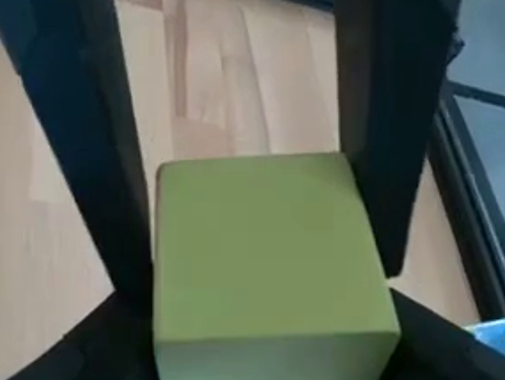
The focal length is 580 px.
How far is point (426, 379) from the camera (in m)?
0.070
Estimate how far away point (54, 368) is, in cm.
6.9
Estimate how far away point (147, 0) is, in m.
0.463
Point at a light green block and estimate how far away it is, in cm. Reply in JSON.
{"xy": [275, 315], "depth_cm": 7.3}
